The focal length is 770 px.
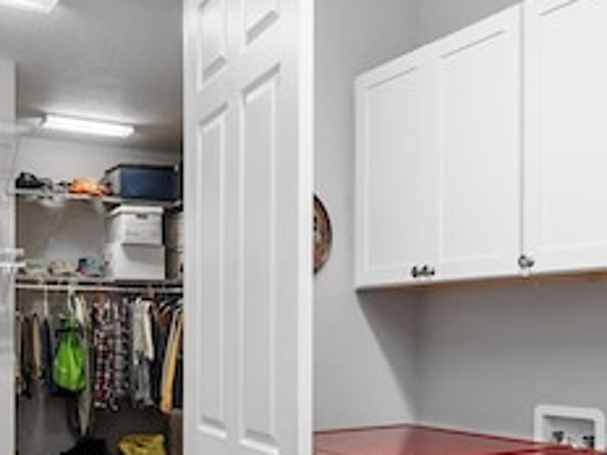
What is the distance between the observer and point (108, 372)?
17.0 feet

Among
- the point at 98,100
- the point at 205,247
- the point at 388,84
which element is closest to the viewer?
the point at 205,247

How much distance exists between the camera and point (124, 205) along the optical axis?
18.0 ft

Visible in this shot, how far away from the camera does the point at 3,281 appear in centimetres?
405

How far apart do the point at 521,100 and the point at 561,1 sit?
0.26m

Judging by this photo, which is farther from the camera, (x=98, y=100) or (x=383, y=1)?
(x=98, y=100)

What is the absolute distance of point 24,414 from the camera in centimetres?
526

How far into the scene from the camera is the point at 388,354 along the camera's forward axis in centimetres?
285

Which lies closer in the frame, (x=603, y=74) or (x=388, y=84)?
(x=603, y=74)

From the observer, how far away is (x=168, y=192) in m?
5.57

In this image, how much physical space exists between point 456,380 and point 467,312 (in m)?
0.25

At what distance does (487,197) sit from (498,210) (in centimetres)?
5

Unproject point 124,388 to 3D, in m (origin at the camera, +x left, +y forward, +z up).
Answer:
(1.27, 5.23, -1.15)

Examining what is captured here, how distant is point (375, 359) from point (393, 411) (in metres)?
0.22

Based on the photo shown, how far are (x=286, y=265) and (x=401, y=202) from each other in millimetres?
971

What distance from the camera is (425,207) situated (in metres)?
2.50

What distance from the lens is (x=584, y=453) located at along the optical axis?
7.02 ft

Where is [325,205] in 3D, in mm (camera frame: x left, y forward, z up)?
(-72, 2794, 66)

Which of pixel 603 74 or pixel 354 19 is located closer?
pixel 603 74

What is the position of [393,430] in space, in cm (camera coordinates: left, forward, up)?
(-31, 263, -72)

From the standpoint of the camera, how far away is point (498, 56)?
232 centimetres

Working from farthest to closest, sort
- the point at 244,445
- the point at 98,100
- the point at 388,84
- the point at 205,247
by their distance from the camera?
the point at 98,100 → the point at 388,84 → the point at 205,247 → the point at 244,445

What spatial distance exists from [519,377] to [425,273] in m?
0.47
